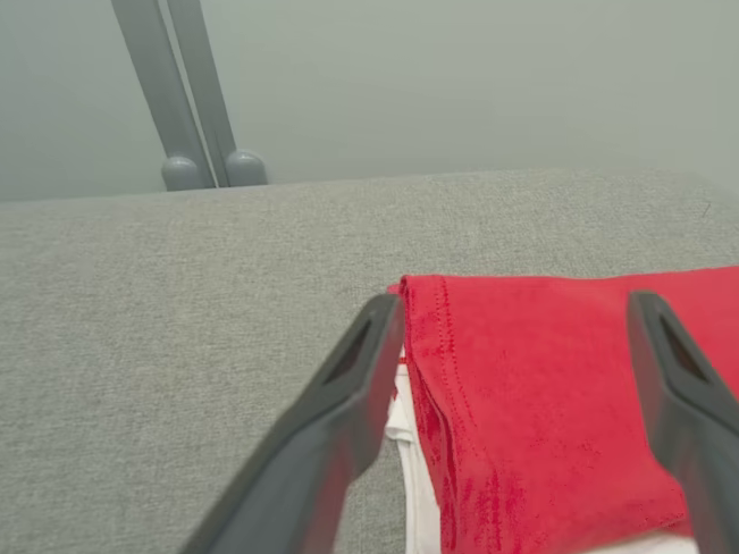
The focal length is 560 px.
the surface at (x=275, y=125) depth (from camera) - 66.1 centimetres
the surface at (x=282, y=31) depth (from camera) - 59.2 centimetres
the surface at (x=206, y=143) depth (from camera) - 67.7 centimetres
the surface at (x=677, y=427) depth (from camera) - 7.6 centimetres
